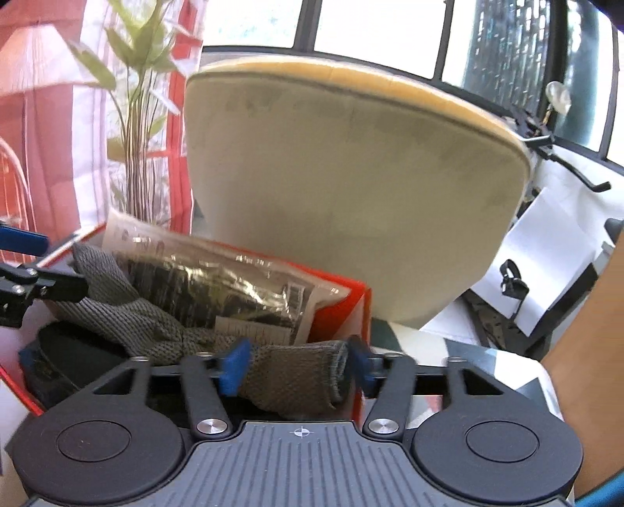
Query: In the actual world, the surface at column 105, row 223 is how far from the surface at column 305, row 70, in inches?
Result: 10.8 in or so.
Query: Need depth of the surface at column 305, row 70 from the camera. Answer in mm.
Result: I'd say 212 mm.
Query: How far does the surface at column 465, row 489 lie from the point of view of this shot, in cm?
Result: 3.5 cm.
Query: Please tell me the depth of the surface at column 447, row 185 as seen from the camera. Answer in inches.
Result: Approximately 9.8 in.
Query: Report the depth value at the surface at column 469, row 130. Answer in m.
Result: Around 0.200 m.
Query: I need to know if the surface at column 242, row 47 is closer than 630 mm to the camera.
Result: No
